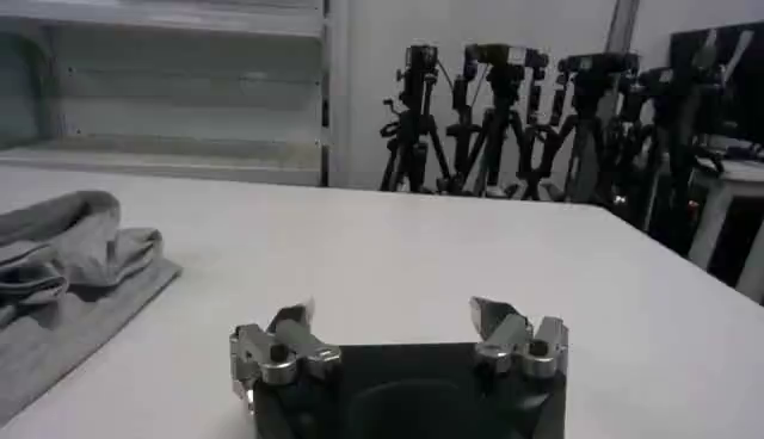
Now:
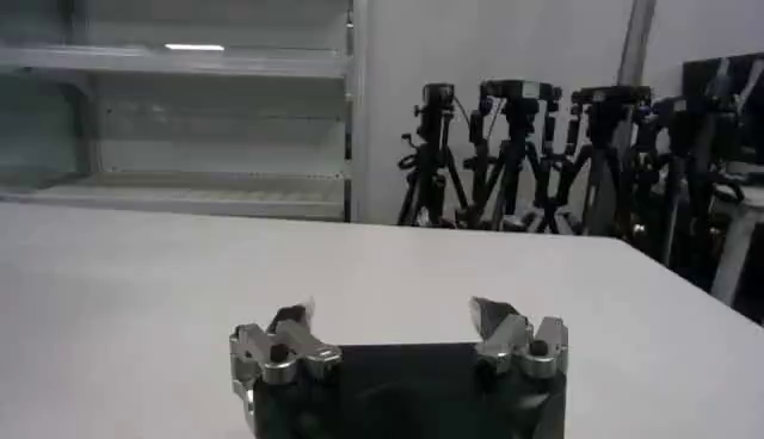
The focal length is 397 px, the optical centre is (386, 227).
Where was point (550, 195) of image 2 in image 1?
[534, 165]
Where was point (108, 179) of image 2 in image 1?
[71, 142]
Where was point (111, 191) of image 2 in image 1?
[74, 155]
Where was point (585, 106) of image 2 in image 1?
[571, 75]
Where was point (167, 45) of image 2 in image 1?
out of view
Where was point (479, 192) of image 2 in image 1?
[461, 162]
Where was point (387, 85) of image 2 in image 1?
[369, 48]
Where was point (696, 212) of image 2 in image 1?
[676, 185]
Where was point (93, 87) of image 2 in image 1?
[51, 42]
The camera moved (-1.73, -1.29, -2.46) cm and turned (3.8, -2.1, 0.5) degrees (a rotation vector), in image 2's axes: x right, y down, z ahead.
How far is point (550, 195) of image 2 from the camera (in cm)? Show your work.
Match in image 1: (534, 165)
Lens distortion: small
Without the rotation = (534, 165) rotated by (-3.8, 2.1, -0.5) degrees = (549, 190)
Parallax in y = 190 − 195 = -5 px, too small to triangulate
Depth ≈ 135.7 cm
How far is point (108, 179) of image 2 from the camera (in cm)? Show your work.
Match in image 1: (71, 142)
Lens distortion: small
Without the rotation = (71, 142) rotated by (-3.8, 2.1, -0.5) degrees = (97, 174)
Parallax in x = 97 − 108 = -11 px
Pixels from centre = 97 − 386 = -289 px
Depth = (focal length × move right − pixels from centre × move ahead) / parallax = (397 × (-1.73) − (-289) × (-2.46)) / (-11) = (-686.81 − 710.94) / (-11) = -1397.75 / (-11) = 127.1 cm
